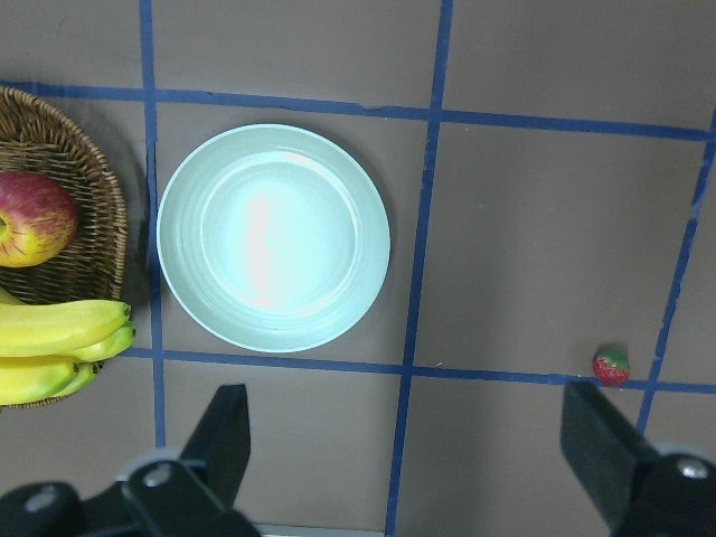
### Hey, is the hand aimed at the plate at 274,237 to within about 5 cm?
Nope

### Along the gripper's pointing direction, would the plate at 274,237 lie beyond a 60 cm advance?
Nope

### Looking at the image, how far left or right of the fingertips is the strawberry at 610,364? Reply in plain English.
Should be 20.3 cm to the right.

### What is the remaining forward travel for the fingers to reach the strawberry at 610,364? Reply in plain English.
About 30.4 cm along the axis.

